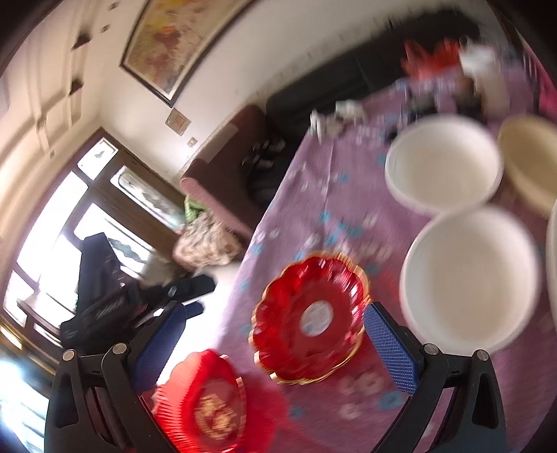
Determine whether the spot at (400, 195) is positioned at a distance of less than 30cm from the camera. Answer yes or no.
Yes
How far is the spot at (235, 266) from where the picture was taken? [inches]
Approximately 79.9in
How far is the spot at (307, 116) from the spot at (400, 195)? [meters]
Approximately 1.406m
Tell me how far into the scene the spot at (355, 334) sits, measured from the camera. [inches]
Approximately 7.4in
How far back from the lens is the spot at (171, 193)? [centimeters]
Approximately 303.2cm
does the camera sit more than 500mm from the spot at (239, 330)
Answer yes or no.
No
